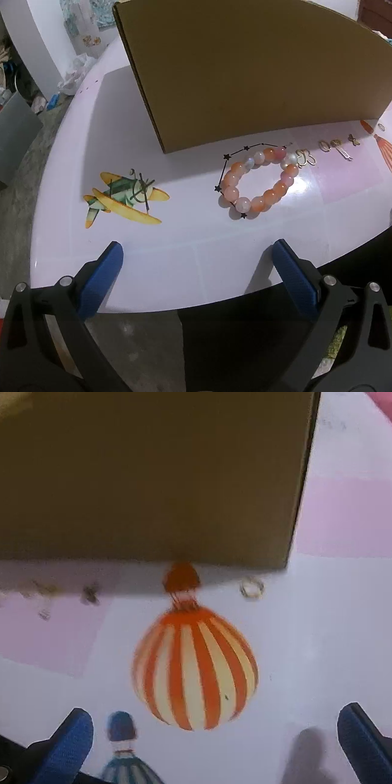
sensor-to-box seen at column 127, row 462 distance ... 126mm
the spot at pixel column 259, row 435 vs the striped balloon seen at column 195, row 675 farther ... The striped balloon seen at column 195, row 675
range the box seen at column 127, row 462 to the striped balloon seen at column 195, row 675 ... 102mm
the spot at pixel column 320, row 772 depth from viewpoint ... 102mm
the spot at pixel column 99, row 622 depth value ... 162mm
distance from camera to the spot at pixel column 115, row 687 ... 138mm
range the spot at pixel column 7, row 647 to the spot at pixel column 115, row 687 ... 81mm
